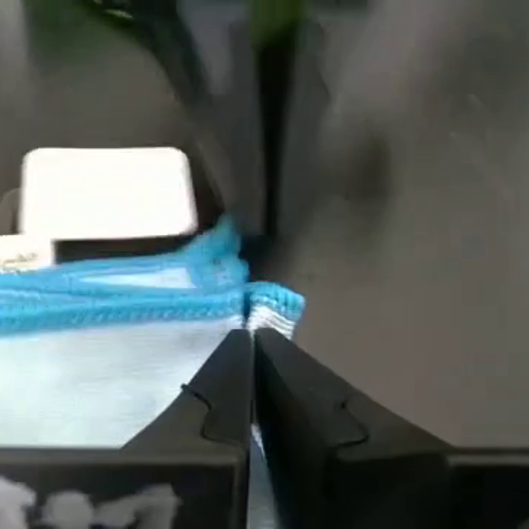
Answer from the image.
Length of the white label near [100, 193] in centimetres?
5.5 cm
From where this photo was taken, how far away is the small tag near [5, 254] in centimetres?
13.8 cm
